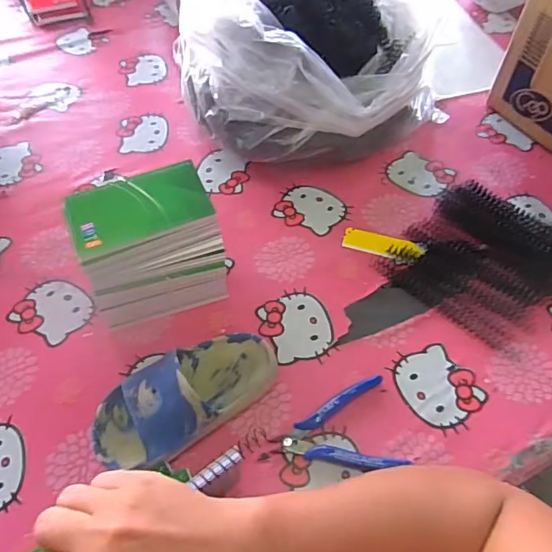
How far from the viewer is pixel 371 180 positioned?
25.06 inches

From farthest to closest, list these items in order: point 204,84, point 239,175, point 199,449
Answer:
1. point 239,175
2. point 204,84
3. point 199,449

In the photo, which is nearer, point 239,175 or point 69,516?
point 69,516

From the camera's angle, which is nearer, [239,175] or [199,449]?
[199,449]

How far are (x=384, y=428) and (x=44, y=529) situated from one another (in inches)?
11.77

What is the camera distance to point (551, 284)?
52.3 centimetres

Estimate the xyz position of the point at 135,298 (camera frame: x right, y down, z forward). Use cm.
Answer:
(-14.6, 2.4, 50.0)

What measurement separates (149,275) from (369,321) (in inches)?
9.06

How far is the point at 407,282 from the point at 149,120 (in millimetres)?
438

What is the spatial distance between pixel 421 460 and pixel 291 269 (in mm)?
239

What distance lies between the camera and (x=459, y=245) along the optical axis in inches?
21.97

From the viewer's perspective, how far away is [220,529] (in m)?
0.26

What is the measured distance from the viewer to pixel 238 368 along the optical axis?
1.552 ft

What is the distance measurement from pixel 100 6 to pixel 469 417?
0.92 m

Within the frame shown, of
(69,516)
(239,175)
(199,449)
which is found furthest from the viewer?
(239,175)

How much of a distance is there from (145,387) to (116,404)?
45 mm

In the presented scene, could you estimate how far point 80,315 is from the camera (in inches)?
20.58

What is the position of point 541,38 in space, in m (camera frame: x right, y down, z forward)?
(0.328, -0.293, 0.596)

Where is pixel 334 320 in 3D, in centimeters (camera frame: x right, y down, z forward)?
(6.3, 4.8, 51.6)

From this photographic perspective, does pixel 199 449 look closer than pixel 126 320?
Yes

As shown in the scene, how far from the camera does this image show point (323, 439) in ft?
1.45

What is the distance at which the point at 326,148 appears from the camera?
59.9 cm

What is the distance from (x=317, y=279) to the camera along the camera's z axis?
1.786ft
